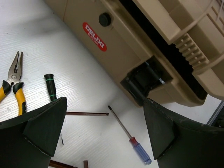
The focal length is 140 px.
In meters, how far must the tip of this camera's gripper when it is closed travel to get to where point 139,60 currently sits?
0.130

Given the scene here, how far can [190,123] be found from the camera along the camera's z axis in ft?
0.257

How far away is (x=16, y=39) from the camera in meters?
0.298

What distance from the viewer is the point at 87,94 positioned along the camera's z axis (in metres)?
0.329

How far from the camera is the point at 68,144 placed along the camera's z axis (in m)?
0.279

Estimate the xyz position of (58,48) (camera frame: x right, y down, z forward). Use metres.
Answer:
(-0.123, -0.089, 0.333)

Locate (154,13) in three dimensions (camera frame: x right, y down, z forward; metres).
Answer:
(0.059, -0.095, 0.180)

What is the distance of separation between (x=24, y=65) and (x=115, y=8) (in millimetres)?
218

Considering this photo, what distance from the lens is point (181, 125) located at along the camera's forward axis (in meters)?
0.073

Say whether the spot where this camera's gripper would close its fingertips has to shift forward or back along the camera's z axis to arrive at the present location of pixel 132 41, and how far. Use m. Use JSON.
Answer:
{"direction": "forward", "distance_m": 0.071}

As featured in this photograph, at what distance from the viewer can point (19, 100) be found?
25.5 cm

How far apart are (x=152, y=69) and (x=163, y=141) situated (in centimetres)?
14.1

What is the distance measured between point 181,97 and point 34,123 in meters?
0.208

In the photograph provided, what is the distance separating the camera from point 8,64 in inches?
10.88

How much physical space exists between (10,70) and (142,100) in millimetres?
258

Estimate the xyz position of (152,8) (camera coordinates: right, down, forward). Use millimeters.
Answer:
(58, -102, 181)

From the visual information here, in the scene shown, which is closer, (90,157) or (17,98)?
(17,98)

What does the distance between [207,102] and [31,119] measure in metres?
0.623

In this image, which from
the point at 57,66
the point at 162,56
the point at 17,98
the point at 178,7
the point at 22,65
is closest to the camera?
the point at 178,7

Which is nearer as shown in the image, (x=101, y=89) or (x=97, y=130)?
(x=97, y=130)

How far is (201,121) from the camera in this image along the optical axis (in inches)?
18.95

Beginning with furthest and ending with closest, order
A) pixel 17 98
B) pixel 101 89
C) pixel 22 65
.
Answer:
1. pixel 101 89
2. pixel 22 65
3. pixel 17 98

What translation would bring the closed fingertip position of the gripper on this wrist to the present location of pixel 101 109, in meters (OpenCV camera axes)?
(-0.013, 0.041, 0.184)

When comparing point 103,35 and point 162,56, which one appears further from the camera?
point 103,35

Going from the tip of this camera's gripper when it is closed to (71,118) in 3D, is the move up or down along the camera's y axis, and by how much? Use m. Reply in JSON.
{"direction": "down", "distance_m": 0.054}

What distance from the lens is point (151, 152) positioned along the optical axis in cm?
35.5

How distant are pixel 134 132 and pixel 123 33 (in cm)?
24.6
